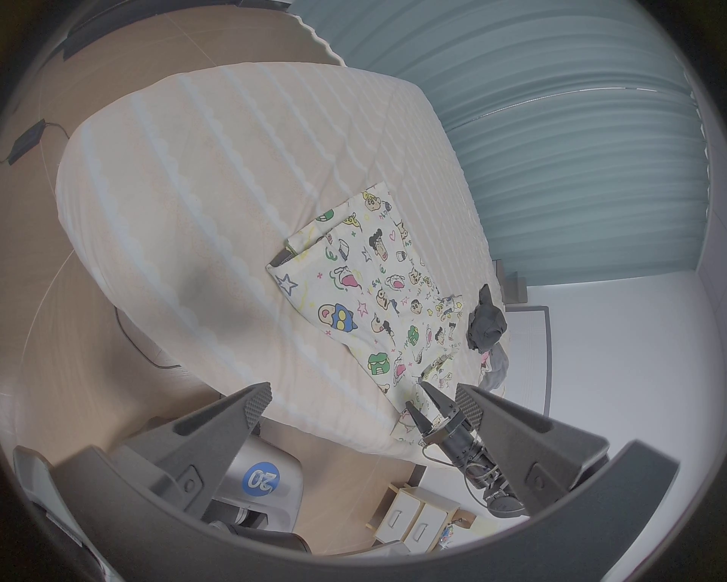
Q1. From the camera's point of view, how much farther is pixel <477, 155> than pixel <312, 336>?
Options: 53.8 centimeters | 33.9 centimeters | 85.5 centimeters | 21.3 centimeters
A1. 85.5 centimeters

Q2. Which one is less deep in the scene, pixel <208, 320> or pixel <296, 388>?
Options: pixel <208, 320> | pixel <296, 388>
A2. pixel <208, 320>

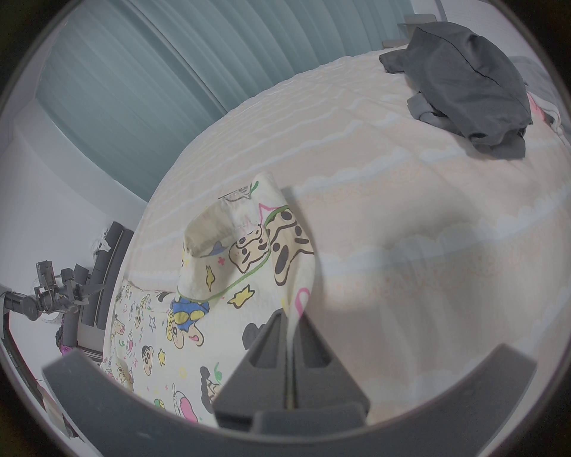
Q3. From the camera's point of view, how much farther is pixel <376, 136> than pixel <233, 298>?
Options: 3.2 centimeters | 2.2 centimeters
A3. 2.2 centimeters

Q4. Which one is less deep in the scene, pixel <170, 154> or pixel <406, 277>?
Options: pixel <170, 154> | pixel <406, 277>
A4. pixel <406, 277>

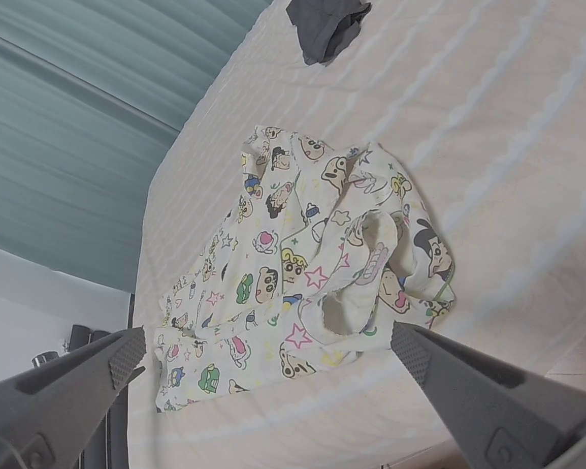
Q5. From the camera's point of view, how much farther is pixel <50, 9> than pixel <431, 77>?
Options: 14.9 centimeters | 45.6 centimeters | 26.0 centimeters
A5. 45.6 centimeters

Q6. Which one is less deep in the scene, pixel <282, 263> or pixel <441, 255>?
Options: pixel <282, 263> | pixel <441, 255>
A6. pixel <441, 255>

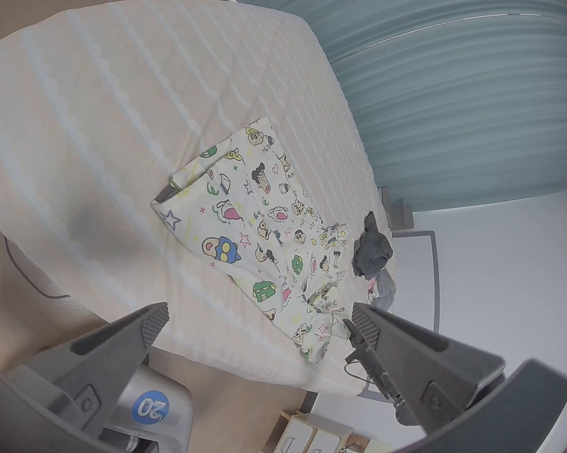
Q7. Which one is less deep in the scene, pixel <322, 102> or pixel <202, 246>?
Options: pixel <322, 102> | pixel <202, 246>
A7. pixel <202, 246>

